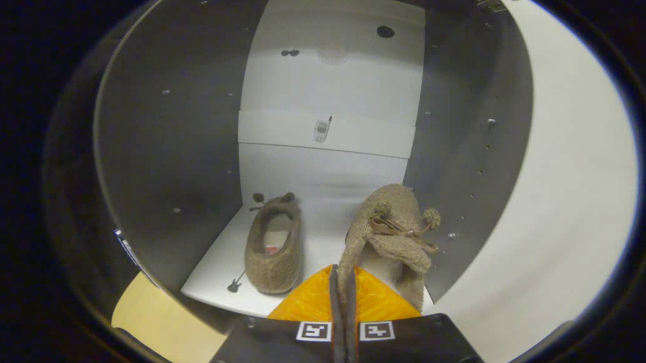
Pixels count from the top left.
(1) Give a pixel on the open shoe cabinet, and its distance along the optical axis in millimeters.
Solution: column 177, row 161, 209 mm
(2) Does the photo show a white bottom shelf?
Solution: yes
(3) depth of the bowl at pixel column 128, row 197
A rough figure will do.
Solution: I don't see a bowl.
